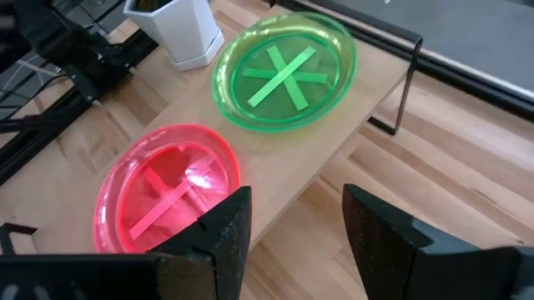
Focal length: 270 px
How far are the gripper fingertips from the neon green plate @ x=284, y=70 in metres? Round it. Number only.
0.22
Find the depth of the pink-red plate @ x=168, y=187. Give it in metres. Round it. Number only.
0.28
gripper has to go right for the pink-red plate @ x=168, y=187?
nope
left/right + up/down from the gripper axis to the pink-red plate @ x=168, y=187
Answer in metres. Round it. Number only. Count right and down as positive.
[-0.12, 0.08]
